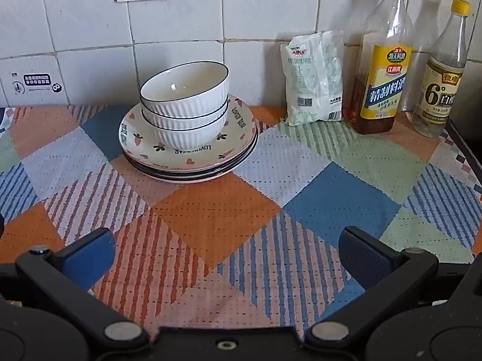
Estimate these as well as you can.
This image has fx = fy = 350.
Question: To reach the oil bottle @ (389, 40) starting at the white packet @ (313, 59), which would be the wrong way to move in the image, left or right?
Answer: left

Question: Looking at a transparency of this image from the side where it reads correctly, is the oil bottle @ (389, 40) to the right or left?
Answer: right

